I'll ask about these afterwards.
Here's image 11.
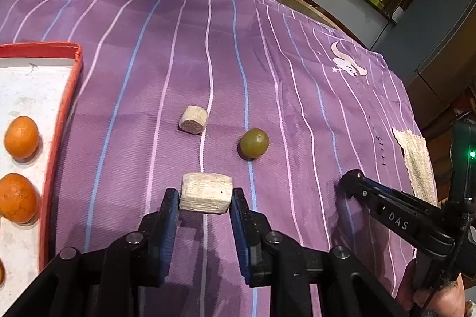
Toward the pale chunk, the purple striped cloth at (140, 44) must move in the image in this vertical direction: down.
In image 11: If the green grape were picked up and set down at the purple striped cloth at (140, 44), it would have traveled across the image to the left.
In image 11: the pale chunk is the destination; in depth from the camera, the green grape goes closer
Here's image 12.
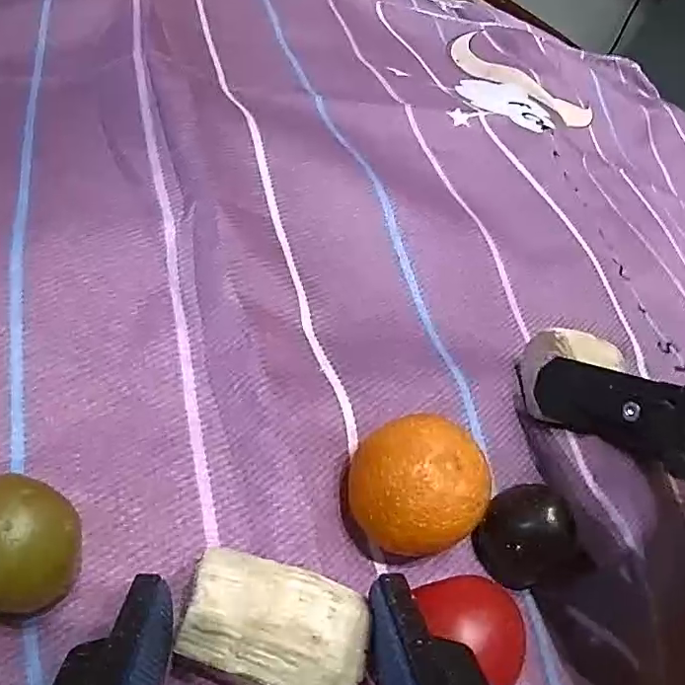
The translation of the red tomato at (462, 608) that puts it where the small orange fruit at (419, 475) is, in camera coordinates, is 0.7 cm left, 2.7 cm up and 1.2 cm forward.
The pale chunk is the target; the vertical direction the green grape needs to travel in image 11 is down.
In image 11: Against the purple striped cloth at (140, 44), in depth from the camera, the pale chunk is closer.
